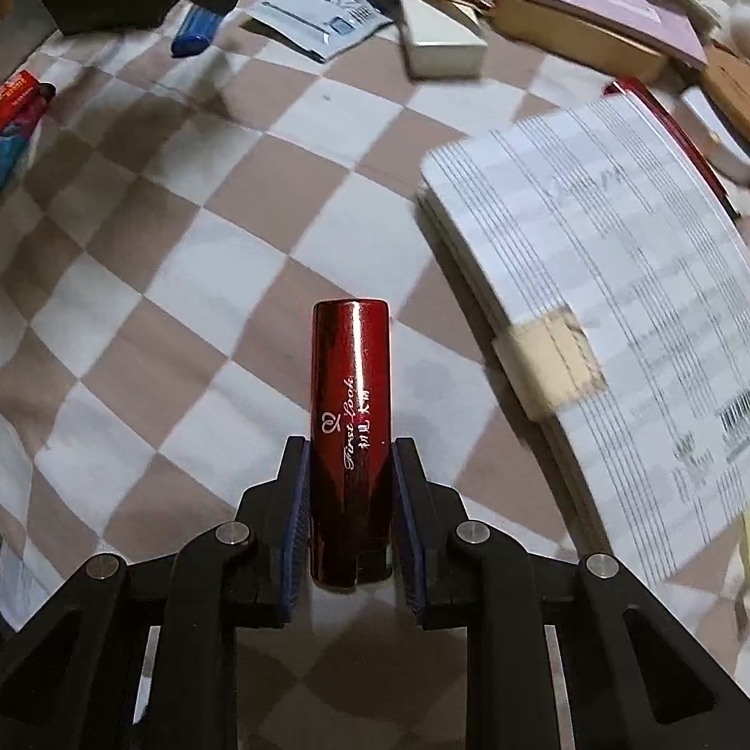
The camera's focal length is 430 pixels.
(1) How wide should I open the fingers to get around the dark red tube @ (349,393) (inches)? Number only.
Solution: 0.9
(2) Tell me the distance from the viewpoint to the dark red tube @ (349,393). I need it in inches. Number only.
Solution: 4.7
